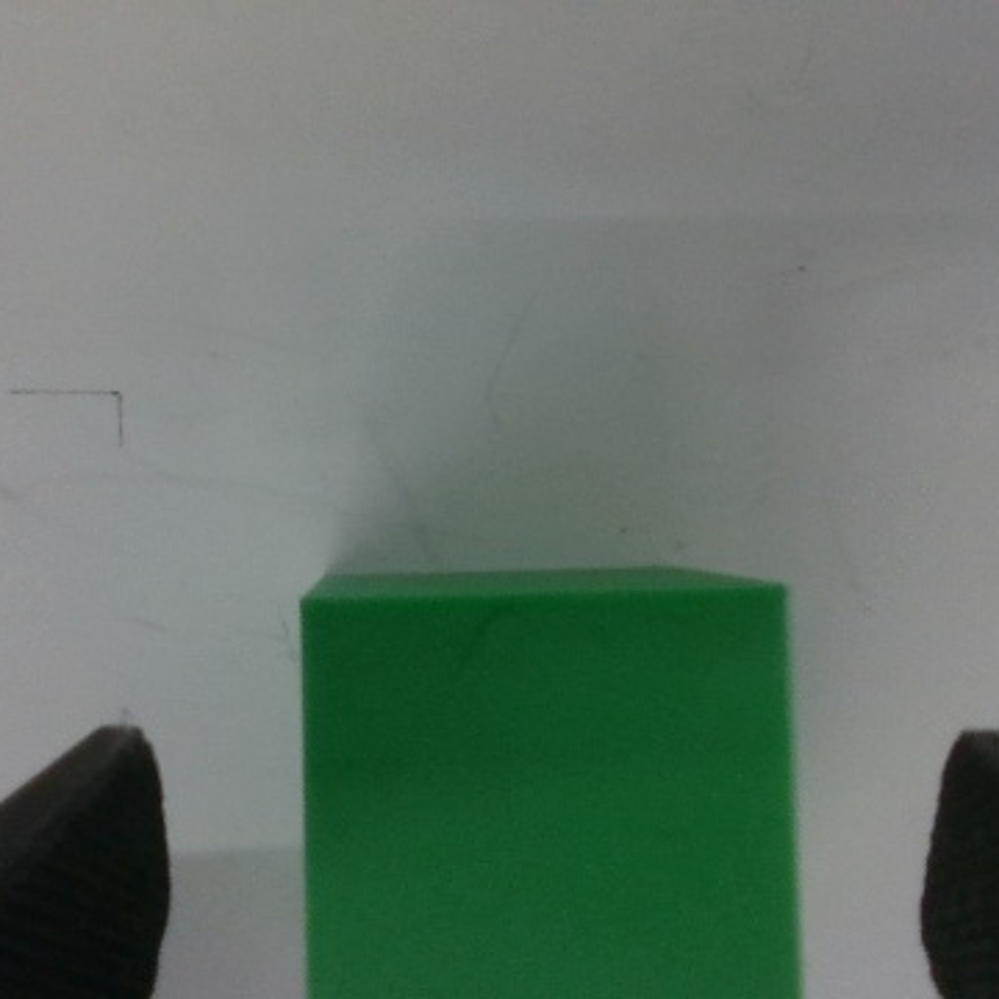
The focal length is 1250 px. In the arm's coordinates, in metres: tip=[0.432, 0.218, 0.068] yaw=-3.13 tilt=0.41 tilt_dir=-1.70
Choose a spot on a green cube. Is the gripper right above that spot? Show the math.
Green cube: pixel (553, 778)
Going straight down, the gripper lands at: (530, 805)
Gap right in the picture: about 0.003 m
Gap up in the picture: about 0.003 m
Picture right, in the arm's axes = (cos(yaw), sin(yaw)) = (cos(-3.13), sin(-3.13)) = (-1.000, -0.012)
Picture up, in the arm's axes = (-sin(yaw), cos(yaw)) = (0.012, -1.000)
Move = gap right * picture right + gap up * picture up = 0.003 * (-1.000, -0.012) + 0.003 * (0.012, -1.000) = (-0.003, -0.003) m
Goal = tip + move = (0.432, 0.218) + (-0.003, -0.003) = (0.429, 0.215) m
Distance to move = sqrt((-0.003)^2 + (-0.003)^2) = 0.004 m
Lined up (within 0.02 m)? 0.004 < 0.02, so yes
